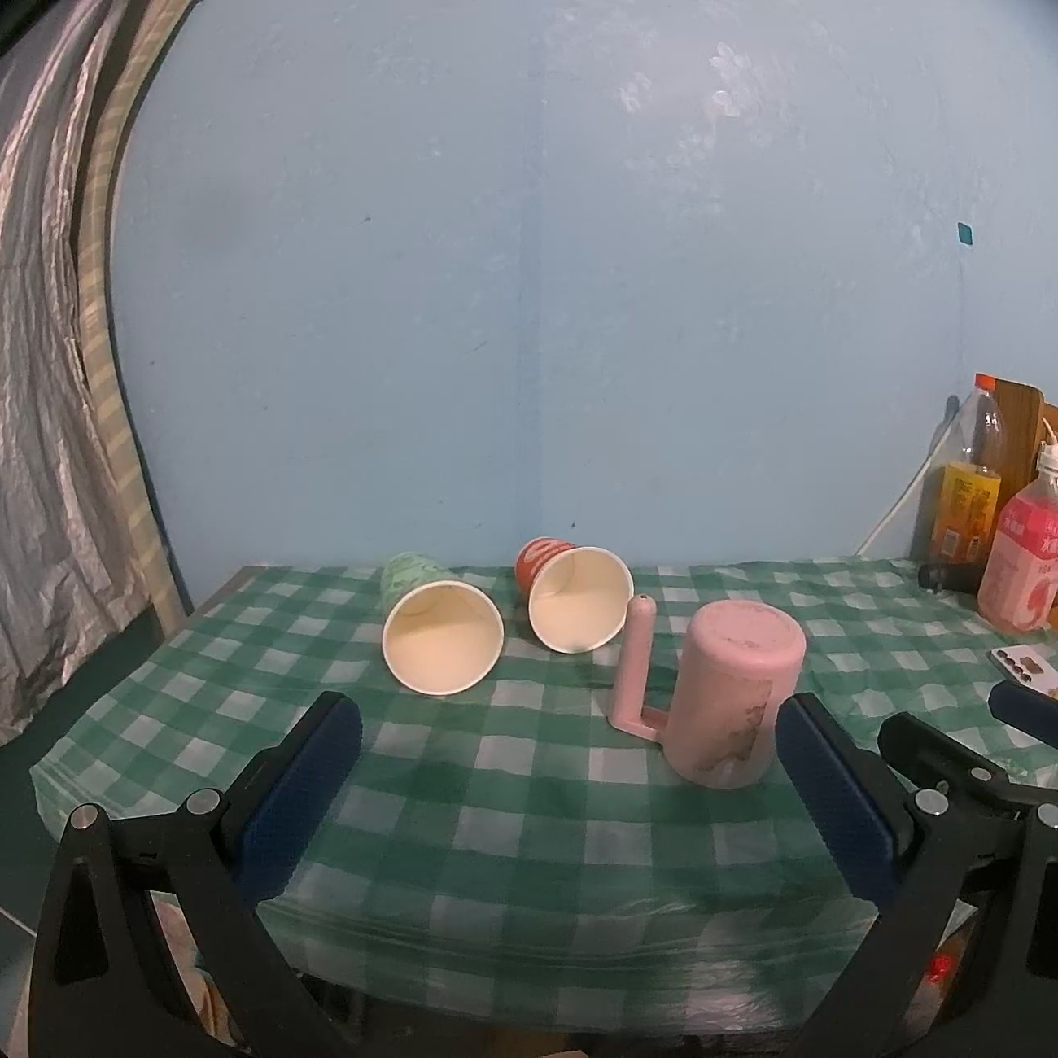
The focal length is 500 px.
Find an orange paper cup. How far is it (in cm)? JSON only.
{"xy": [573, 594], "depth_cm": 43.1}
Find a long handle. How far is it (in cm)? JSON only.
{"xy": [634, 667], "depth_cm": 29.9}
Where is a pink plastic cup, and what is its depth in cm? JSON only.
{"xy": [736, 700], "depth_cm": 24.1}
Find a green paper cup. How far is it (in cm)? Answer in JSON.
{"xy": [439, 631], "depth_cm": 38.3}
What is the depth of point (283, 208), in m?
0.39
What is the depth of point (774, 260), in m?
0.44
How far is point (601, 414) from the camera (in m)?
0.51
